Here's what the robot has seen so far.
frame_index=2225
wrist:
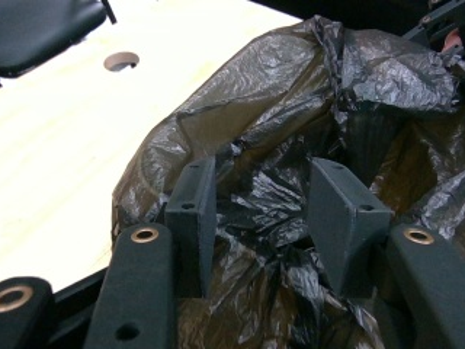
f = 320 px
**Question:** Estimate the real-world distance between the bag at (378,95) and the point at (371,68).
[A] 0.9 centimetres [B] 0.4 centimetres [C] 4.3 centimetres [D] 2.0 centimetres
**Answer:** D

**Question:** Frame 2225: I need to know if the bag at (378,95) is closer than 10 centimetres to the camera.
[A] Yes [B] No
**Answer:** B

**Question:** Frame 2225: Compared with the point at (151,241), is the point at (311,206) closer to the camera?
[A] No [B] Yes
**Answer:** A

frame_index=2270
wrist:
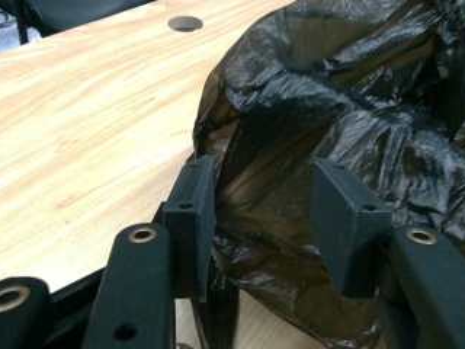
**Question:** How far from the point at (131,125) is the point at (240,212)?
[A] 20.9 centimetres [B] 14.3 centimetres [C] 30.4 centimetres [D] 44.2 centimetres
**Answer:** A

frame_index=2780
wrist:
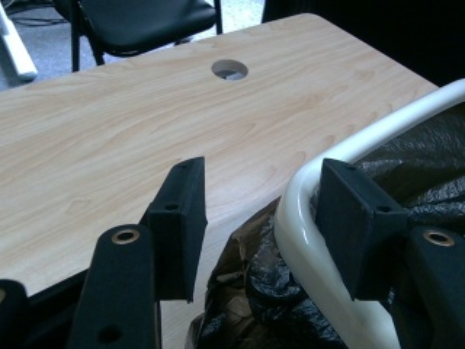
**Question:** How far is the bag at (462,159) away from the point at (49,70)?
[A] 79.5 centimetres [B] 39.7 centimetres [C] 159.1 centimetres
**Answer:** C

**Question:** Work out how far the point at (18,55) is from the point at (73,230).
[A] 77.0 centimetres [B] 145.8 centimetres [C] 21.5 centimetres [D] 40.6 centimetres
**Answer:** B

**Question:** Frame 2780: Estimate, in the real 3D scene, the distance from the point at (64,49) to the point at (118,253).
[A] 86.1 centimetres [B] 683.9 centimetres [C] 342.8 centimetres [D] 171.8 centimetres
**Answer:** D

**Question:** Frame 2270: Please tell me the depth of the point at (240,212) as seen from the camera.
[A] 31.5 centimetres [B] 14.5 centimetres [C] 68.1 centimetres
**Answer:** B

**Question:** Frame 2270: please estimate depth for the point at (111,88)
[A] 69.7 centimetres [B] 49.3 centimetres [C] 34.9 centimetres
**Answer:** C

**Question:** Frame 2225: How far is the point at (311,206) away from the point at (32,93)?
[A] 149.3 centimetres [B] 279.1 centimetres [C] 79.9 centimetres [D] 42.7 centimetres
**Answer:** D

